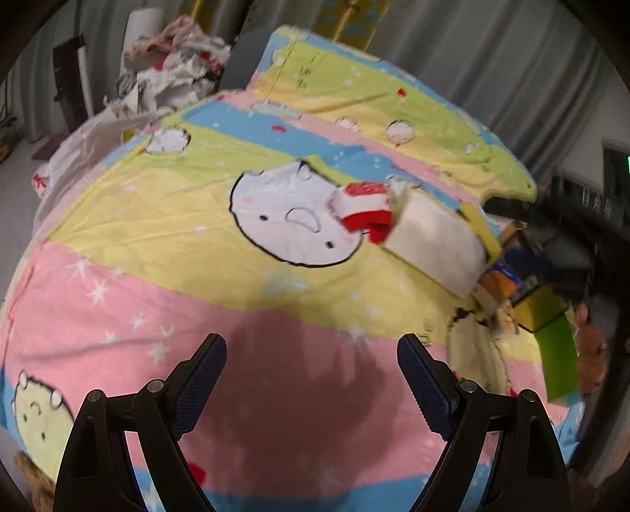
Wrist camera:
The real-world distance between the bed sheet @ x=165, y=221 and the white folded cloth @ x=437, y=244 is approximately 257 millimeters.
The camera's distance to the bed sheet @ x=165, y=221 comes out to 174 millimeters.
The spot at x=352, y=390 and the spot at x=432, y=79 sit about 1131 millimeters from each other.
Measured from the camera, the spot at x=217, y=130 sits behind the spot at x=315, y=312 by 98 millimeters.
